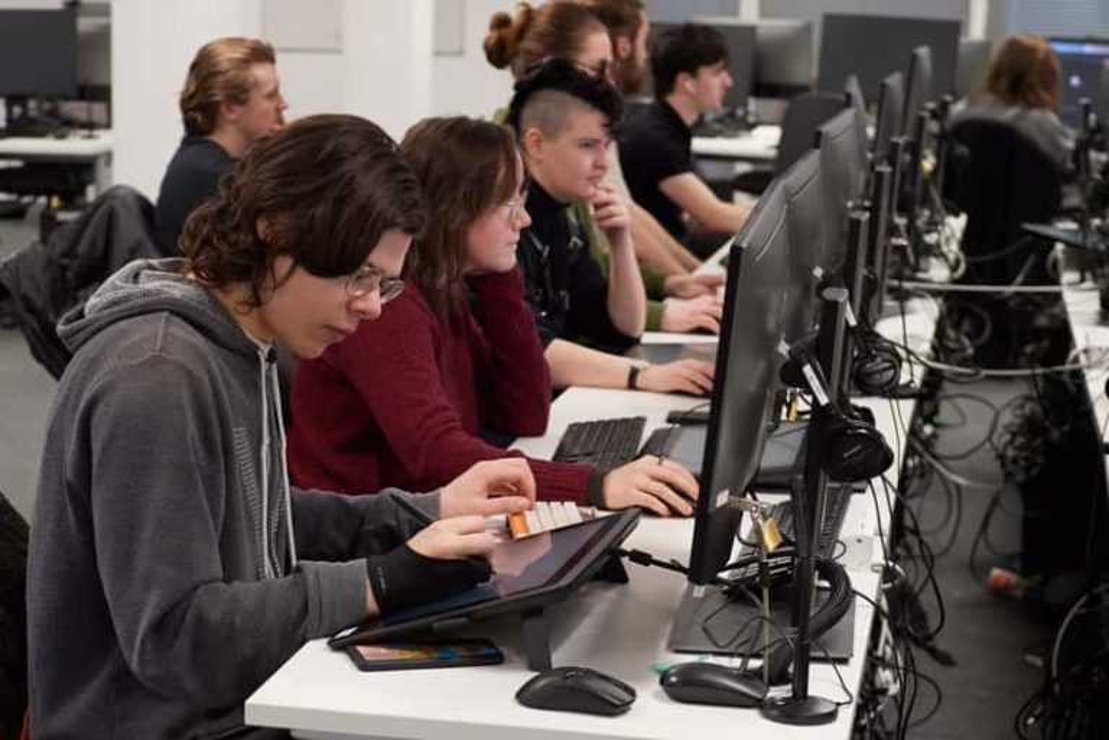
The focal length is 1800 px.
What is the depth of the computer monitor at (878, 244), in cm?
307.2
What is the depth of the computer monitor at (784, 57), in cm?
821.9
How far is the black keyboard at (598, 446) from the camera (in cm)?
281.1
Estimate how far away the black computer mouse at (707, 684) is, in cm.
178.3
